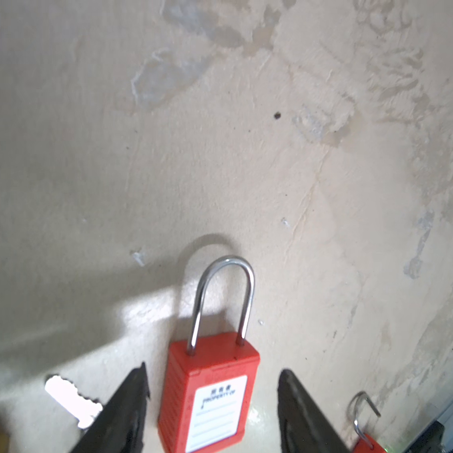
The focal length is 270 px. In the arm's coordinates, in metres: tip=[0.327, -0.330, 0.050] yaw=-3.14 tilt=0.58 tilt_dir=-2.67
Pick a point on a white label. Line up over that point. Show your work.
White label: pixel (213, 425)
Spot straight below the gripper: (179, 345)
Error right in the image ≈ 0.011 m
Error up in the image ≈ -0.036 m
Image right, in the arm's axes = (cos(yaw), sin(yaw)) = (cos(-3.14), sin(-3.14)) = (-1.000, -0.002)
Image up, in the arm's axes = (-sin(yaw), cos(yaw)) = (0.002, -1.000)
Move = error right × image right + error up × image up = 0.011 × (-1.000, -0.002) + (-0.036) × (0.002, -1.000) = (-0.011, 0.036) m
New position = tip + move = (0.327, -0.330) + (-0.011, 0.036) = (0.316, -0.294) m
Length of the move = √((-0.011)² + 0.036²) = 0.038 m
Already lined up (within 0.02 m)? 0.038 ≥ 0.02, so no
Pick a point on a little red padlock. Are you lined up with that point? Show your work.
Little red padlock: pixel (211, 372)
Spot straight below the gripper: (179, 345)
Error right in the image ≈ 0.008 m
Error up in the image ≈ -0.008 m
Image right, in the arm's axes = (cos(yaw), sin(yaw)) = (cos(-3.14), sin(-3.14)) = (-1.000, -0.002)
Image up, in the arm's axes = (-sin(yaw), cos(yaw)) = (0.002, -1.000)
Move = error right × image right + error up × image up = 0.008 × (-1.000, -0.002) + (-0.008) × (0.002, -1.000) = (-0.008, 0.008) m
New position = tip + move = (0.327, -0.330) + (-0.008, 0.008) = (0.319, -0.322) m
Length of the move = √((-0.008)² + 0.008²) = 0.011 m
Lined up (within 0.02 m)? 0.011 < 0.02, so yes
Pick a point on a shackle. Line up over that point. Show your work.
Shackle: pixel (227, 261)
Spot straight below the gripper: (179, 345)
Error right in the image ≈ 0.024 m
Error up in the image ≈ 0.031 m
Image right, in the arm's axes = (cos(yaw), sin(yaw)) = (cos(-3.14), sin(-3.14)) = (-1.000, -0.002)
Image up, in the arm's axes = (-sin(yaw), cos(yaw)) = (0.002, -1.000)
Move = error right × image right + error up × image up = 0.024 × (-1.000, -0.002) + 0.031 × (0.002, -1.000) = (-0.024, -0.031) m
New position = tip + move = (0.327, -0.330) + (-0.024, -0.031) = (0.303, -0.361) m
Length of the move = √((-0.024)² + (-0.031)²) = 0.039 m
Already lined up (within 0.02 m)? 0.039 ≥ 0.02, so no
